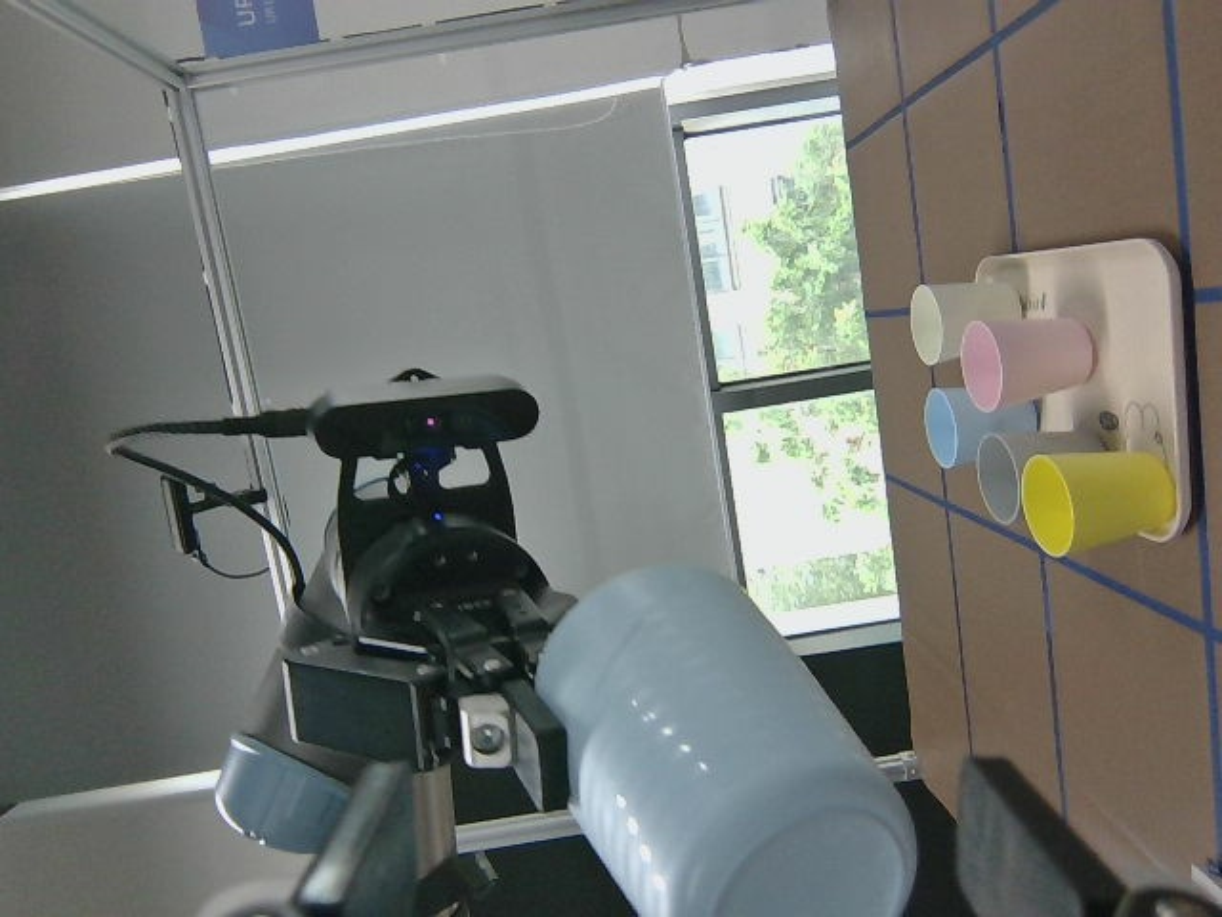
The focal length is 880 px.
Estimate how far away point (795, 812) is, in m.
0.180
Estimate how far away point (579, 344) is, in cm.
231.0
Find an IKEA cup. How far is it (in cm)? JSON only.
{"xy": [1020, 362], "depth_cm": 70.0}
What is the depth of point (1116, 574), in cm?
73.9
